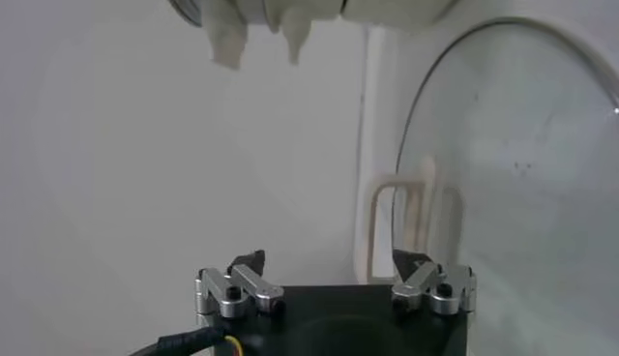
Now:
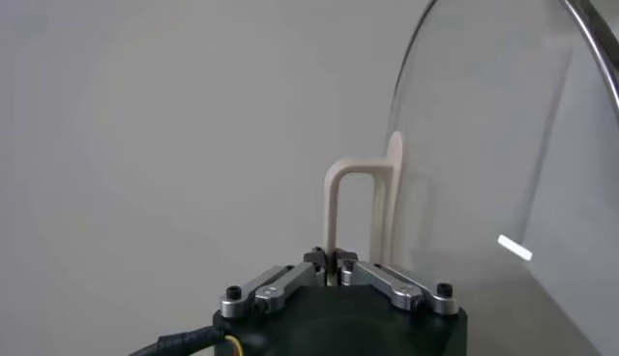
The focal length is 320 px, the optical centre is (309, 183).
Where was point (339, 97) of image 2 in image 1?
[180, 124]
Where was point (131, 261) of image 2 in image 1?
out of view
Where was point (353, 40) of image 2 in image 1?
[188, 75]
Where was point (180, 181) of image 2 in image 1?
[23, 203]
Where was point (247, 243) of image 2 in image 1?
[97, 265]
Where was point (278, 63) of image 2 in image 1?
[120, 92]
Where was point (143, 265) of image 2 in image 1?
out of view
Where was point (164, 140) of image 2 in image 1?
[6, 162]
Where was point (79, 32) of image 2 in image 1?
out of view
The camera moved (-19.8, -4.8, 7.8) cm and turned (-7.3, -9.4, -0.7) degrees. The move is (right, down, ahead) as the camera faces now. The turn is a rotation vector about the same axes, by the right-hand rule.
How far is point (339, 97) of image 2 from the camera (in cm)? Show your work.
Same point in image 1: (180, 124)
Lens distortion: small
Corrected for the turn = (180, 124) rotated by (7.3, 9.4, 0.7) degrees = (236, 83)
Disparity in x = 236 − 339 = -103 px
Pixels from centre = 236 − 309 = -73 px
Depth = (focal length × move right − pixels from centre × move ahead) / disparity = (320 × (-19.8) − (-73) × 7.8) / (-103) = (-6336 − (-569.4)) / (-103) = -5766.6 / (-103) = 56.0 cm
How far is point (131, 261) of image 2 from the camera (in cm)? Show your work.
Same point in image 1: out of view, so can't triangulate
Depth by eye ≈ 69.6 cm
